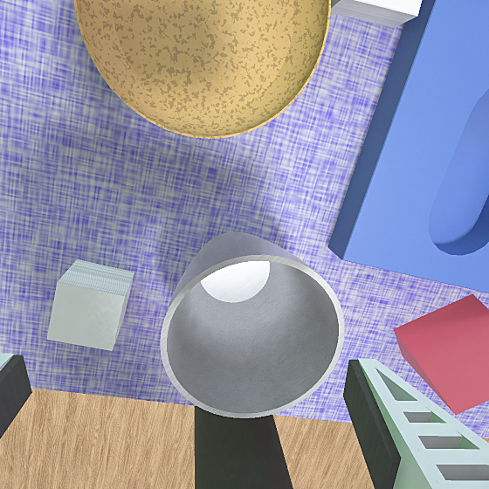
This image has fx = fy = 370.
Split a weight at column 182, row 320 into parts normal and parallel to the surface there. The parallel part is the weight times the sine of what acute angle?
~81°
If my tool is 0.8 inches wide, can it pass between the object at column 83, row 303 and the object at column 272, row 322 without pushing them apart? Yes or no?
yes
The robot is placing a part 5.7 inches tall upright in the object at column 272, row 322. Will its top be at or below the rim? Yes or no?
no
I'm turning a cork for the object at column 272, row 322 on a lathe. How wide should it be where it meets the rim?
~2.9 inches
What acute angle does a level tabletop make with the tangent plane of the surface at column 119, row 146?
~0°
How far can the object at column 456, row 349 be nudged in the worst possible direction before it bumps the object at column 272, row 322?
~3.9 inches
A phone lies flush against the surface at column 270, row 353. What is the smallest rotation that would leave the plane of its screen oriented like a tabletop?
~81°
